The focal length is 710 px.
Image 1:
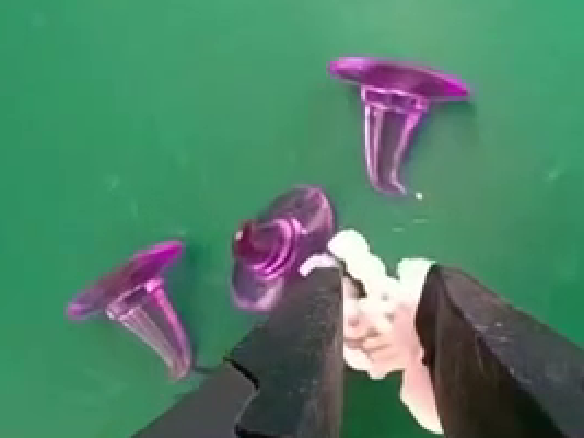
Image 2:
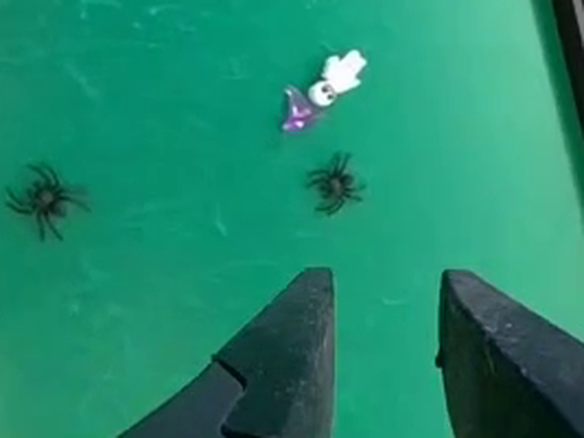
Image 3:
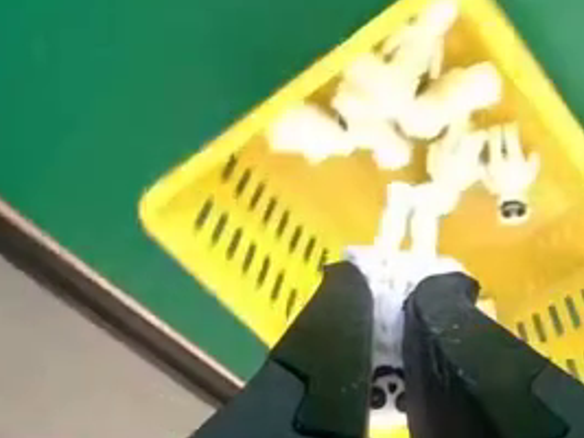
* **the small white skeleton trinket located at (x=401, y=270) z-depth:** 10.4 centimeters
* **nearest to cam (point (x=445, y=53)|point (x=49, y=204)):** point (x=445, y=53)
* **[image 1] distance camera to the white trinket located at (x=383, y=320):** 10.9 centimeters
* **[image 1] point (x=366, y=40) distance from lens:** 11.5 centimeters
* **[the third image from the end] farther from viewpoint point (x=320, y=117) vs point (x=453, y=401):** point (x=320, y=117)
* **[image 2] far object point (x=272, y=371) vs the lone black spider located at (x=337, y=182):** the lone black spider located at (x=337, y=182)
